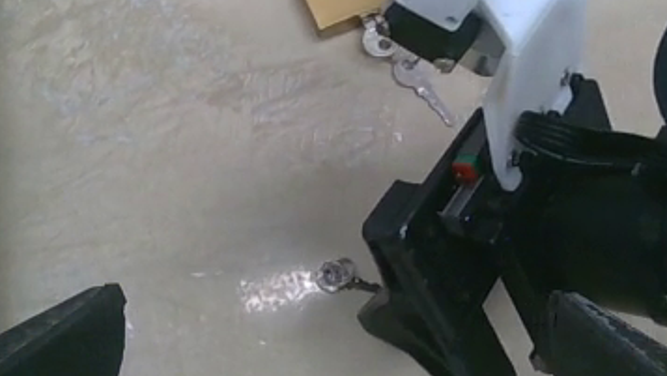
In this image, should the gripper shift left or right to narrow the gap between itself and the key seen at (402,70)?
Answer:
right
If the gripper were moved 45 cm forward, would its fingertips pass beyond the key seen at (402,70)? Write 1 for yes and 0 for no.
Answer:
1
